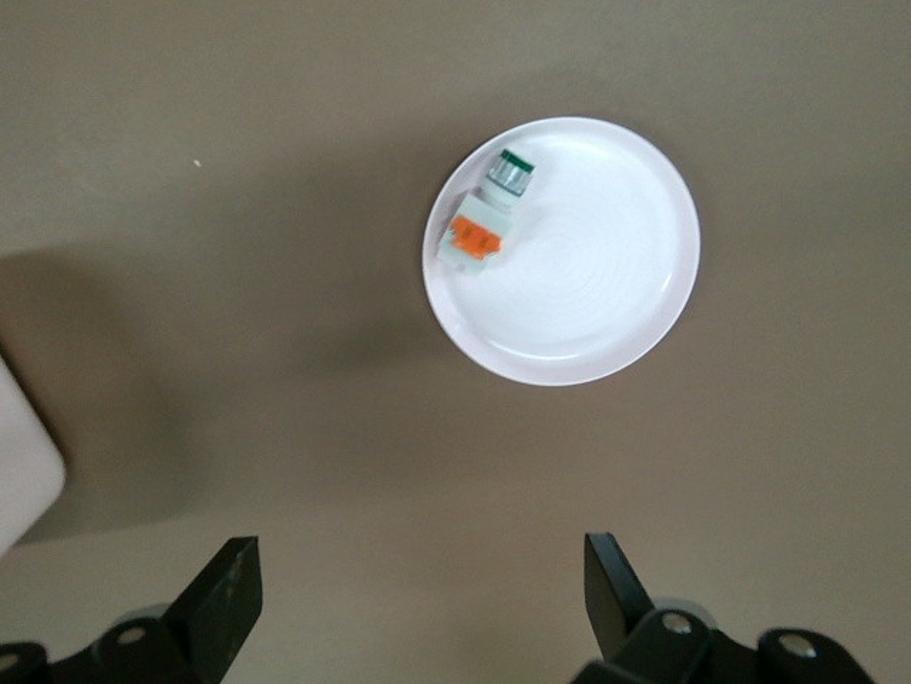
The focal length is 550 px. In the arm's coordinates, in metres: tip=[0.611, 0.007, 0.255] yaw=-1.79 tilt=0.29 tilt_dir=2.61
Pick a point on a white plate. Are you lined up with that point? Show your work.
White plate: at (587, 285)
Going straight down, the gripper lands at: (470, 294)
Gap right in the image ≈ 0.082 m
Gap up in the image ≈ 0.007 m
Image right, in the arm's axes = (cos(yaw), sin(yaw)) = (cos(-1.79), sin(-1.79)) = (-0.217, -0.976)
Image up, in the arm's axes = (-sin(yaw), cos(yaw)) = (0.976, -0.217)
Move = gap right × image right + gap up × image up = 0.082 × (-0.217, -0.976) + 0.007 × (0.976, -0.217) = (-0.011, -0.082) m
New position = tip + move = (0.611, 0.007) + (-0.011, -0.082) = (0.600, -0.075) m
Length of the move = √((-0.011)² + (-0.082)²) = 0.083 m
Lined up (within 0.02 m)? 0.083 ≥ 0.02, so no
